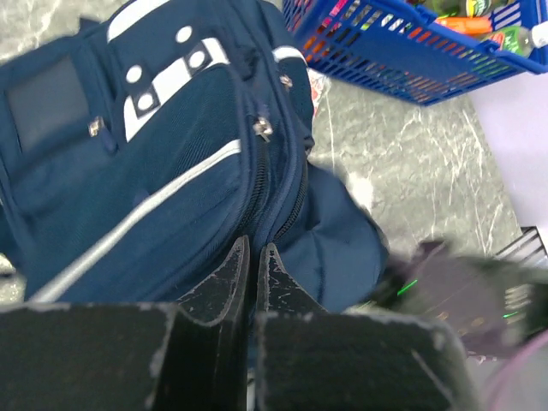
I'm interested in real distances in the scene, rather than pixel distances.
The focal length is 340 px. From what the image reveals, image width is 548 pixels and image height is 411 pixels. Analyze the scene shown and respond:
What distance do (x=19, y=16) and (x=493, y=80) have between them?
685 mm

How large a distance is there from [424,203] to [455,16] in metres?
0.314

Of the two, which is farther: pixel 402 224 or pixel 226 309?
pixel 402 224

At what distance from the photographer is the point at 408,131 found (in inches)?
25.49

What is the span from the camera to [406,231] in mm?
606

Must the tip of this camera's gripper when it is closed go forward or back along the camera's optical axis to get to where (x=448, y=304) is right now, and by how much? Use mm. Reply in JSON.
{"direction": "forward", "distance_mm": 79}

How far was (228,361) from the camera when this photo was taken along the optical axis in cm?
5.7

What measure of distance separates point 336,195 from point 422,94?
0.500 metres

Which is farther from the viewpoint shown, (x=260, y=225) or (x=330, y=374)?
(x=260, y=225)

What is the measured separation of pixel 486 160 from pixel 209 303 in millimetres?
826

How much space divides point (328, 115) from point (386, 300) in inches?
15.18

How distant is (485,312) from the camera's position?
0.226 meters

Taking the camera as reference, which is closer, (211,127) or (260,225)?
(260,225)

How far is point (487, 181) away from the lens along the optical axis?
2.375ft

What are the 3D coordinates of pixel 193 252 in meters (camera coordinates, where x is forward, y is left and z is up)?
(0.150, 0.036, -0.020)

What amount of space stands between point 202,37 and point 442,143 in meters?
0.609

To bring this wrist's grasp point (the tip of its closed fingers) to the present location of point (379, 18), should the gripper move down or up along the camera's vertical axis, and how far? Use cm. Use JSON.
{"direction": "up", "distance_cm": 25.5}

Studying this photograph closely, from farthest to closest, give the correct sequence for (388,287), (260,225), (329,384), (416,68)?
1. (416,68)
2. (388,287)
3. (260,225)
4. (329,384)

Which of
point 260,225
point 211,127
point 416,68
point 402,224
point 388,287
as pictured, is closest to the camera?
point 260,225

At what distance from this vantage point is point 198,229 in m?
0.154

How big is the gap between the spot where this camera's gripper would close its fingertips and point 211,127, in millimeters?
70

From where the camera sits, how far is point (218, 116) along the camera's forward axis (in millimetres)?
176

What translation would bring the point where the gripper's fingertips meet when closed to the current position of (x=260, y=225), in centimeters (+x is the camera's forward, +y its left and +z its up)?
(0.2, 0.0, 1.0)

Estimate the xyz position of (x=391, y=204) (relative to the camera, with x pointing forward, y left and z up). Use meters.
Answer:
(0.602, -0.214, 0.006)

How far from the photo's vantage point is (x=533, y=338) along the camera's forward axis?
0.252m

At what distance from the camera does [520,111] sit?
2.301 feet

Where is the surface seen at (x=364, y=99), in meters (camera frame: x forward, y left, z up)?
(0.615, -0.169, 0.199)
